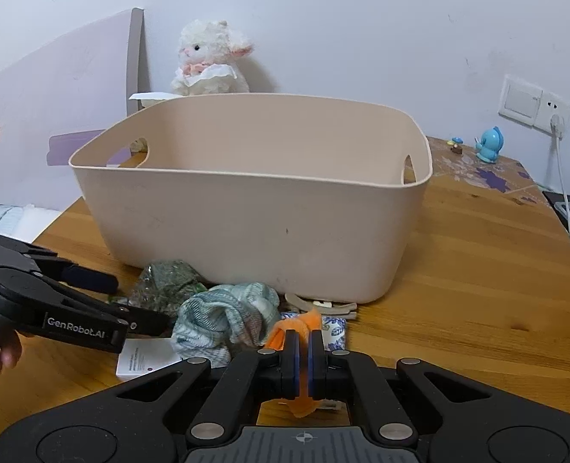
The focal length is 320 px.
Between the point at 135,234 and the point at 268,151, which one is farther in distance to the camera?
the point at 268,151

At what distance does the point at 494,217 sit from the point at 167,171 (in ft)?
1.321

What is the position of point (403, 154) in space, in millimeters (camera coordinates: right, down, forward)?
(120, -81, 308)

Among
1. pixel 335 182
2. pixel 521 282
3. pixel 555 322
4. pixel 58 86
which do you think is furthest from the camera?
pixel 58 86

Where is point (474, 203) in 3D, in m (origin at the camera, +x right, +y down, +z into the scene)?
(0.267, -0.047, 0.399)

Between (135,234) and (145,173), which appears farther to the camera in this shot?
(135,234)

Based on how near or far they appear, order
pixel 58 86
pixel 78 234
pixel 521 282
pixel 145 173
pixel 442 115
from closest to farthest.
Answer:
pixel 145 173
pixel 521 282
pixel 78 234
pixel 442 115
pixel 58 86

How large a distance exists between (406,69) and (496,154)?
242mm

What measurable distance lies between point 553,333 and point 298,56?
25.01 inches

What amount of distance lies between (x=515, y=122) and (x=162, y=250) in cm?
69.4

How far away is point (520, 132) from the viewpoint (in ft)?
1.743

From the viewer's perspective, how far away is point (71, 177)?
0.781 meters

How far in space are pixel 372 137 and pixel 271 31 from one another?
398 millimetres

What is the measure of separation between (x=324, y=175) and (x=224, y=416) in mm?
358

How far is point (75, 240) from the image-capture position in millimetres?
343

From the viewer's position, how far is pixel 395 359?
21.7 centimetres

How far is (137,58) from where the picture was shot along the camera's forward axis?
0.625 metres

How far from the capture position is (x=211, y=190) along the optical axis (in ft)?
0.642

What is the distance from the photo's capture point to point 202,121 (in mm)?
388

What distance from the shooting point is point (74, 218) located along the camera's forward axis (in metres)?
0.383

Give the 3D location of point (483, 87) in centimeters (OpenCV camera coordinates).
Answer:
(39.2, -30.6, 51.2)

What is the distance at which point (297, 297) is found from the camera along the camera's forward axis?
0.250 metres

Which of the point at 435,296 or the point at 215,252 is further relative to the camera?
the point at 435,296
